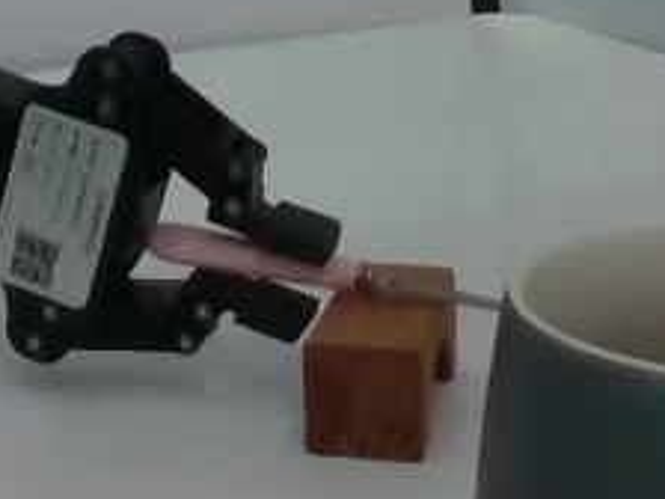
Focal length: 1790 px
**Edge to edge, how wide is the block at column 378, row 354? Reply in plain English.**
To grasp the block at column 378, row 354, the gripper must open about 3.4 centimeters.

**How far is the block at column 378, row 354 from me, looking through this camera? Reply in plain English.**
Relative to the camera, the block at column 378, row 354 sits at a depth of 43.6 centimeters.

